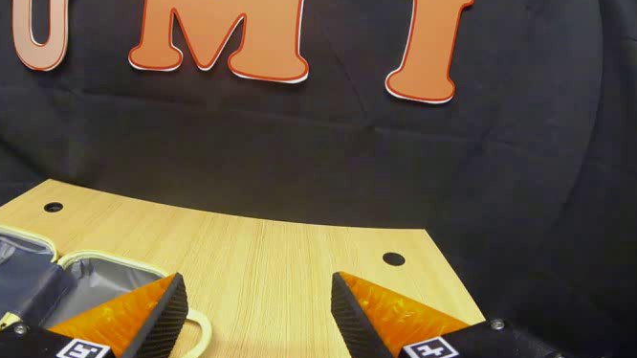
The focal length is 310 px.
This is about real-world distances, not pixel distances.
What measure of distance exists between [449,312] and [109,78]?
86.9 centimetres

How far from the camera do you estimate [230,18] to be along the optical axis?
0.459 metres

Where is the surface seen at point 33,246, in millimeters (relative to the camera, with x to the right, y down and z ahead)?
(-470, 157, 347)

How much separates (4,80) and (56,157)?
295mm

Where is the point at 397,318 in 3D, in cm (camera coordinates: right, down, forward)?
(3.4, 6.4, 11.0)

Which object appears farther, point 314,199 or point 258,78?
point 314,199

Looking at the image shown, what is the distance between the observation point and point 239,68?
0.514 metres

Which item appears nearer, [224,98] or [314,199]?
[224,98]

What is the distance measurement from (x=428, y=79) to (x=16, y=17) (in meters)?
0.968

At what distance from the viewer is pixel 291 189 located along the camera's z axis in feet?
2.209

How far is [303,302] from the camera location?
0.506 meters

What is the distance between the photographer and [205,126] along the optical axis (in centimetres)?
57.5

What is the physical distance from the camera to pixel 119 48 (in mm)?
458

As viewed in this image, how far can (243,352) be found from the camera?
14.85 inches

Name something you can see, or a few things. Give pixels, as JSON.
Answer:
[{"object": "open suitcase", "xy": [4, 278]}]

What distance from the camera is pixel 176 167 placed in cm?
62.2

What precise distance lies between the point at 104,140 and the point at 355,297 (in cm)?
67.6
